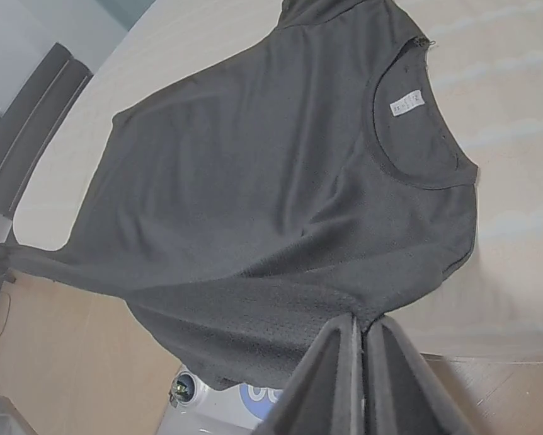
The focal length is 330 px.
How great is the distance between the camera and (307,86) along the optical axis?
35.2 cm

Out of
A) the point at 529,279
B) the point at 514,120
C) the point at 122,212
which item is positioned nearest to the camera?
the point at 529,279

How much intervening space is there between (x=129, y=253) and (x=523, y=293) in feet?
1.403

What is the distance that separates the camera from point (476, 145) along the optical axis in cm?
21.5

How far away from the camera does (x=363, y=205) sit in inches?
10.03

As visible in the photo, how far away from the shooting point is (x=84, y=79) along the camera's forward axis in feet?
7.201

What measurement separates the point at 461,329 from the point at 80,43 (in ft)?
9.633

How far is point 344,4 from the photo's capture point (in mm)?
376

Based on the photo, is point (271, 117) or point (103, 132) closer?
point (271, 117)

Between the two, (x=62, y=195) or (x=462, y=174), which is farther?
(x=62, y=195)

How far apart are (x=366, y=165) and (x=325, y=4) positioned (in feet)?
0.917

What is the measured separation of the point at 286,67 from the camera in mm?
391

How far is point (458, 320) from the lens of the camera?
202 millimetres

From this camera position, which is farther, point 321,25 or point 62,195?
point 62,195

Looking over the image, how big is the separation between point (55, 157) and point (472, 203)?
1018mm

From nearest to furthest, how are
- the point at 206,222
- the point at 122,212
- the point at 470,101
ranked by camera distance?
the point at 470,101 < the point at 206,222 < the point at 122,212

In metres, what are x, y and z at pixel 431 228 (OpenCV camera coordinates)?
(0.112, 0.011, 0.215)

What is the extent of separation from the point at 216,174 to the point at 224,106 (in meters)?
0.113

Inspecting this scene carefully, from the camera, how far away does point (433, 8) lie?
29.6cm

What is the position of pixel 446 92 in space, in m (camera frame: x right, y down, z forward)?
(0.155, -0.109, 0.249)

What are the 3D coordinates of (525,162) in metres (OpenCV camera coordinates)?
(0.182, -0.034, 0.187)

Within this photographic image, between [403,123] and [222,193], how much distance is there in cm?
20.3

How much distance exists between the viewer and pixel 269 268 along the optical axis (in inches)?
10.81
